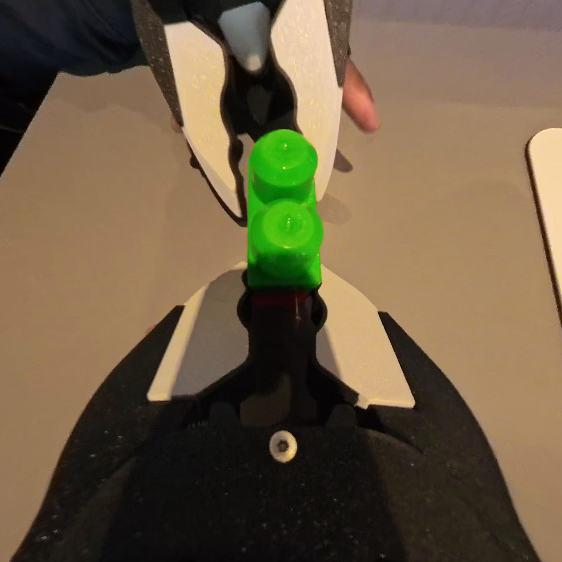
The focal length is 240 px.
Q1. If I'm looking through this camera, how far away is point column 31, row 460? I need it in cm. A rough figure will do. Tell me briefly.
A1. The z-distance from the camera to point column 31, row 460 is 13 cm.

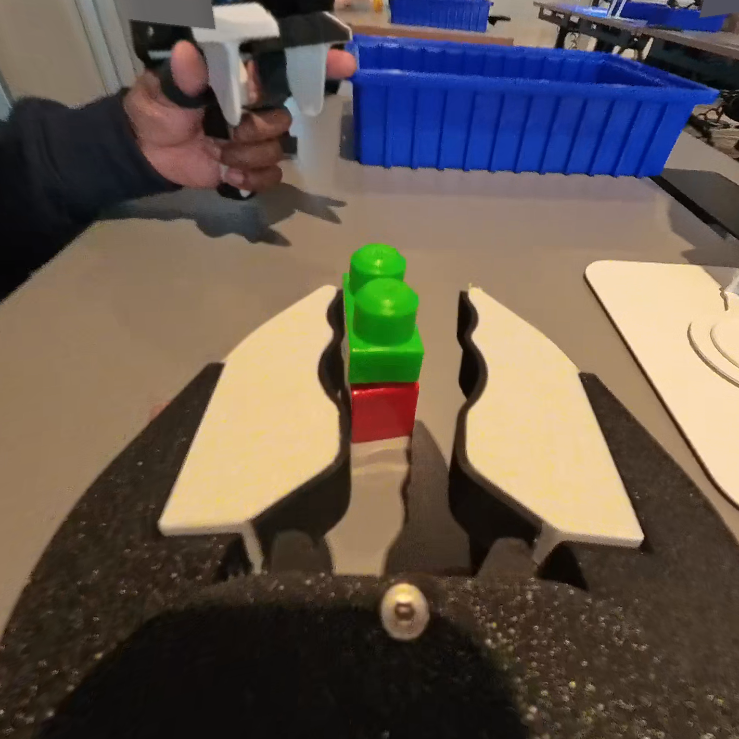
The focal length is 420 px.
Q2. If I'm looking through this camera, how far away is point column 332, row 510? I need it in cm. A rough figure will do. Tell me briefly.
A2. The z-distance from the camera to point column 332, row 510 is 8 cm.

